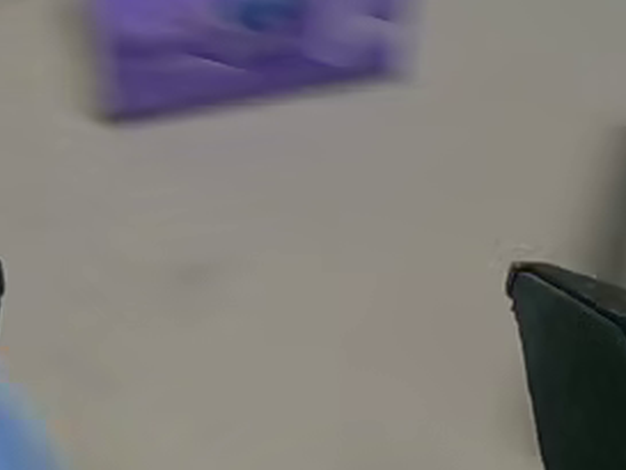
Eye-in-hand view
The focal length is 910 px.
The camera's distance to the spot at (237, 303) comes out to 267 mm.
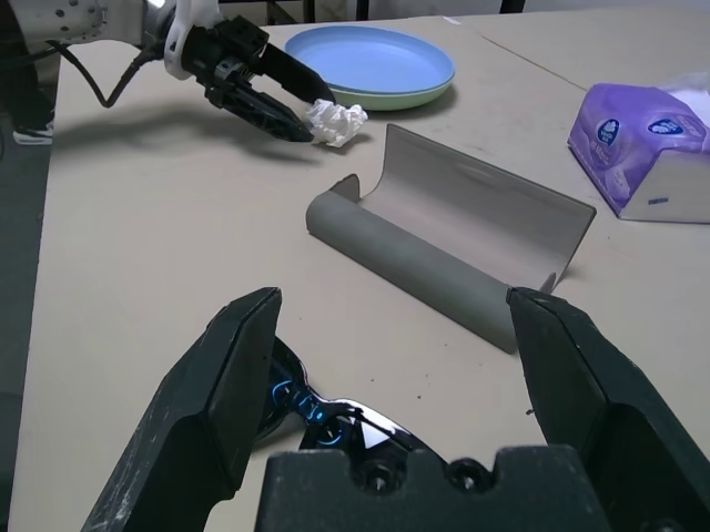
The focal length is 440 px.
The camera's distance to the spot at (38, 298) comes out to 231 mm.
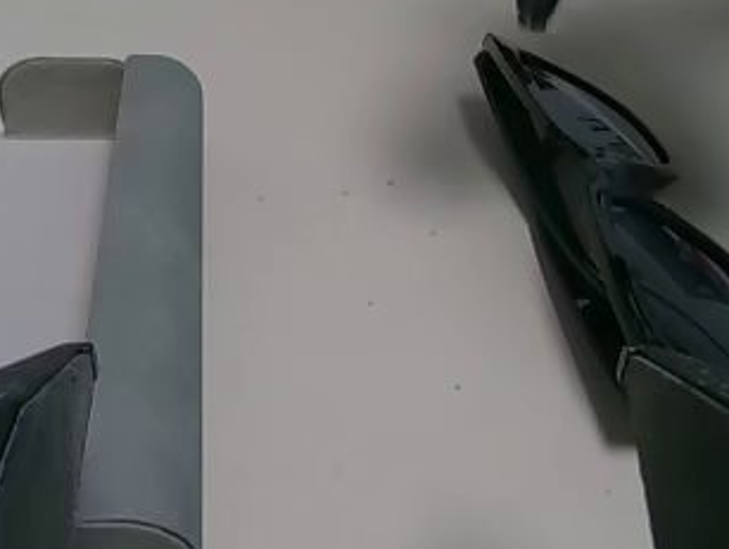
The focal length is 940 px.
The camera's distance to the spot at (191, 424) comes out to 171 mm.
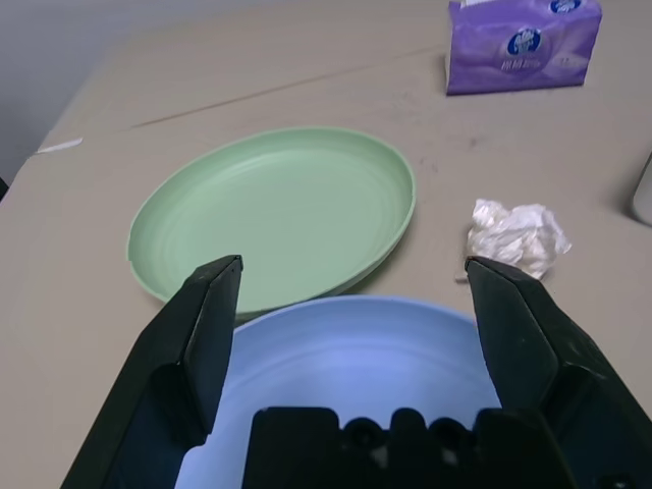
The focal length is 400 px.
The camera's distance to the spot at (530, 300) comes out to 92 mm.
